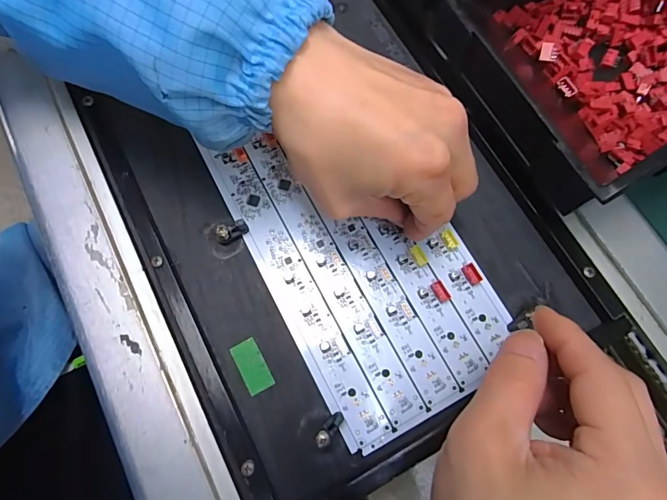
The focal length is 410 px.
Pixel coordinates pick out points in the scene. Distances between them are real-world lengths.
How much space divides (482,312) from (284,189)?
0.477 feet

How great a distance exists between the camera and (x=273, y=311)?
24.5 centimetres

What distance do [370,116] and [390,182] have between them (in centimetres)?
2.8

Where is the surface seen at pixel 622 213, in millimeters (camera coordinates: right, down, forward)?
(179, -23, 253)

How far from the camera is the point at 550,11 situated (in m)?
0.278

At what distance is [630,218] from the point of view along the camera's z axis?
25.2 cm

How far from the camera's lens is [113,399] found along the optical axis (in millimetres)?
221

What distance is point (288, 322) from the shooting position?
242mm

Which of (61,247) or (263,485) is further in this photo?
(61,247)

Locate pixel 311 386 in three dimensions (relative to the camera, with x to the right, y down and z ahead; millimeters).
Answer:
(-13, 78, 234)

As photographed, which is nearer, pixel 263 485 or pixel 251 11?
pixel 251 11

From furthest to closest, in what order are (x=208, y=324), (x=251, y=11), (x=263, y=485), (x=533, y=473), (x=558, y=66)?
(x=558, y=66)
(x=208, y=324)
(x=263, y=485)
(x=251, y=11)
(x=533, y=473)

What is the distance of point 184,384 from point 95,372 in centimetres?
4.8

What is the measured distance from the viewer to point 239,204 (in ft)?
0.866

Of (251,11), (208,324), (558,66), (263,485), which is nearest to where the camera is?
(251,11)

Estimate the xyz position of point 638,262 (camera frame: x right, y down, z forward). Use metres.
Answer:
(0.184, 0.007, 0.246)

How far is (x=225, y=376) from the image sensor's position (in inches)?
9.21

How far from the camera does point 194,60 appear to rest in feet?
0.506

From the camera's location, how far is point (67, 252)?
0.797ft

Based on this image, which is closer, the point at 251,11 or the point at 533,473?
the point at 533,473

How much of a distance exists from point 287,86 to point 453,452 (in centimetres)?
15.8

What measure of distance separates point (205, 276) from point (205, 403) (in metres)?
0.074
